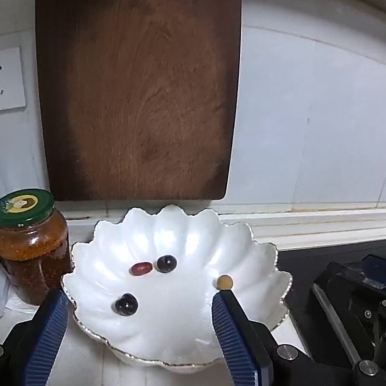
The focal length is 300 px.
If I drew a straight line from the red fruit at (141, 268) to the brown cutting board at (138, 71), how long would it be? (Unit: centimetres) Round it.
27 cm.
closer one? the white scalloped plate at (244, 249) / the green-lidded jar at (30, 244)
The green-lidded jar.
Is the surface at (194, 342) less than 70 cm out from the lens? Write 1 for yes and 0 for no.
1
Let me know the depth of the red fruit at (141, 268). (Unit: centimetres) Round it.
41 cm.
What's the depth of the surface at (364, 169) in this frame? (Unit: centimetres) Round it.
54 cm.
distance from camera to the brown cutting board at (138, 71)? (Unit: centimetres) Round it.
36 cm.
